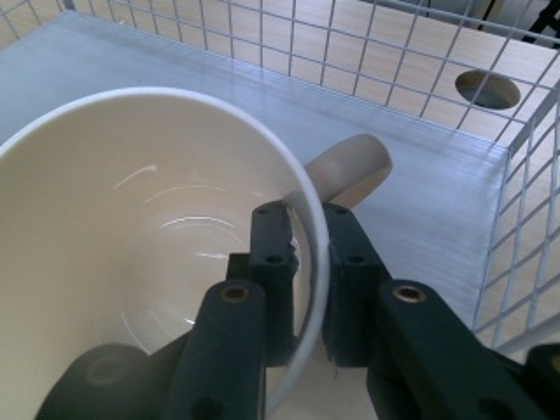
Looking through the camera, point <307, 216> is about 0.099 meters away.
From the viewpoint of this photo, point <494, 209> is 0.226 meters away.
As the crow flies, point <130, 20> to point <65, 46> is 0.074 meters.
